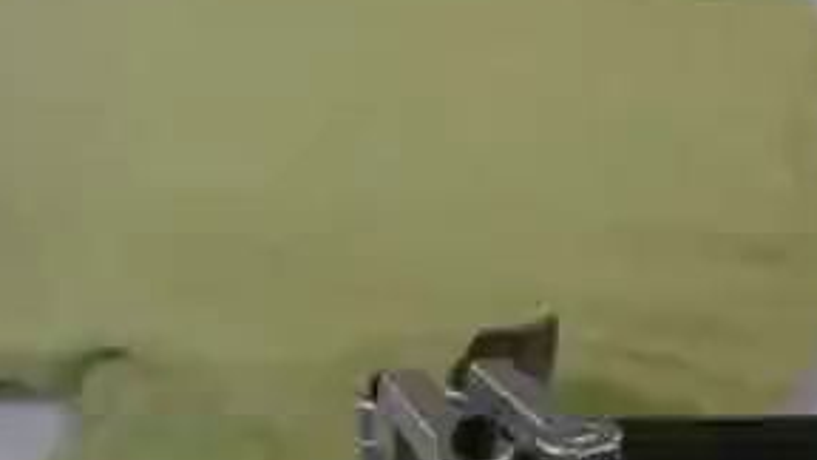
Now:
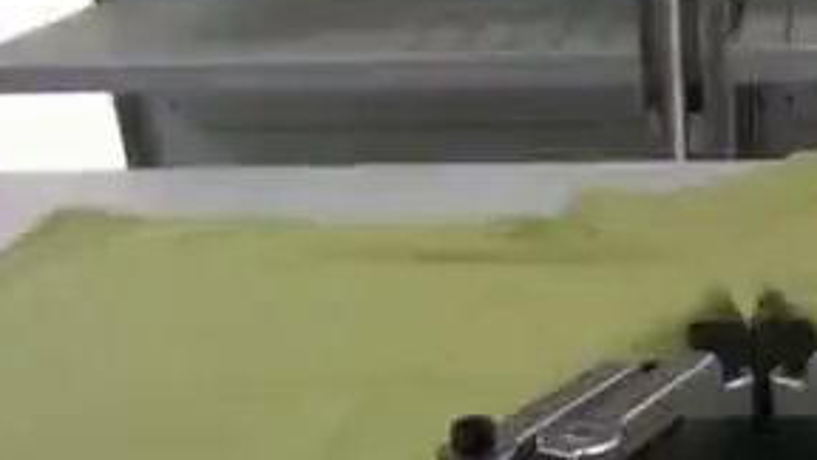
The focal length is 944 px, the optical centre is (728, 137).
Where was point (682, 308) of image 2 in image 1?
out of view
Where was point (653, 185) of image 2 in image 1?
out of view
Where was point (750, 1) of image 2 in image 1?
out of view
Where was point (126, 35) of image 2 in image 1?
out of view
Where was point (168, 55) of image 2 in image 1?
out of view
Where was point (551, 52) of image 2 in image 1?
out of view
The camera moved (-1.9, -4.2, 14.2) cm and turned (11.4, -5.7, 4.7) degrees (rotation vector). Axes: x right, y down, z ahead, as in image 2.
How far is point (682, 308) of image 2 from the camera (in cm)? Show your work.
Same point in image 1: out of view, so can't triangulate
Depth ≈ 40.9 cm
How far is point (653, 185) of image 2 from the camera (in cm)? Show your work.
Same point in image 1: out of view, so can't triangulate
Depth ≈ 53.4 cm
